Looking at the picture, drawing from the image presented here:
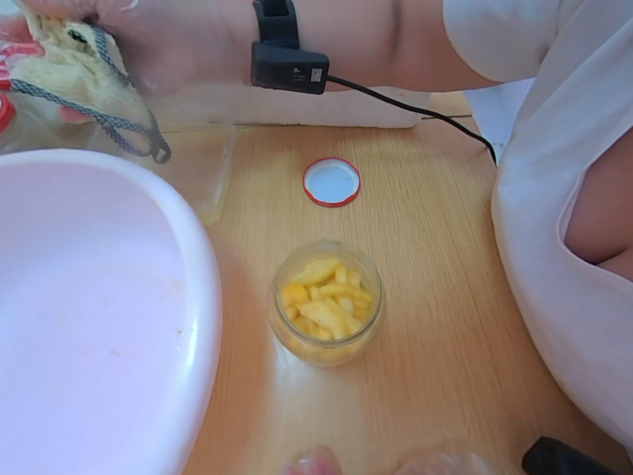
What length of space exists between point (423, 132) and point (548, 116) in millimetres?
189

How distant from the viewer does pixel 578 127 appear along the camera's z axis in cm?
19.9

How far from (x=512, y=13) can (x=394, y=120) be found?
7.30 inches

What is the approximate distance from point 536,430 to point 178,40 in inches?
17.42

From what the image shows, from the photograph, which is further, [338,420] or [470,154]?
[470,154]

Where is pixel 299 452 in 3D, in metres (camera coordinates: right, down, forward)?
(-0.014, 0.177, 0.222)

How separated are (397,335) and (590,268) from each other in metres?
0.154

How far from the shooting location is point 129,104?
0.222 meters

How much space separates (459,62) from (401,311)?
0.834 ft

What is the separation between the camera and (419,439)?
22.3cm

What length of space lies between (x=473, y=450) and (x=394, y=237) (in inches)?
7.84

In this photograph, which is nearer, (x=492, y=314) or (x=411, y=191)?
(x=492, y=314)

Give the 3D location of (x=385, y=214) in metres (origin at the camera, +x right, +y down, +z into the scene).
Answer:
(0.083, -0.028, 0.326)

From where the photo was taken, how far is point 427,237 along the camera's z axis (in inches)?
12.34

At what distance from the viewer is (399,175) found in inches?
13.93

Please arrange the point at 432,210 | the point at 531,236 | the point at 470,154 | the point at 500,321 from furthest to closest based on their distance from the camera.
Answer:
the point at 470,154
the point at 432,210
the point at 500,321
the point at 531,236

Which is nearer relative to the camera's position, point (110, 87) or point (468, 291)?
point (110, 87)

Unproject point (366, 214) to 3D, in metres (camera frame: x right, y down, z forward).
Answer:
(0.061, -0.028, 0.329)

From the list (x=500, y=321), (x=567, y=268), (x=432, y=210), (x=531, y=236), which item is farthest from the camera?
(x=432, y=210)

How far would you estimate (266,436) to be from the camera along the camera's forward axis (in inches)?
9.07

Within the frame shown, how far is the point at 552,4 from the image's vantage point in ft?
0.610

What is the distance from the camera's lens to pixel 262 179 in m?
0.354

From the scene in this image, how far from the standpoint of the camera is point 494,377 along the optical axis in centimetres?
24.7
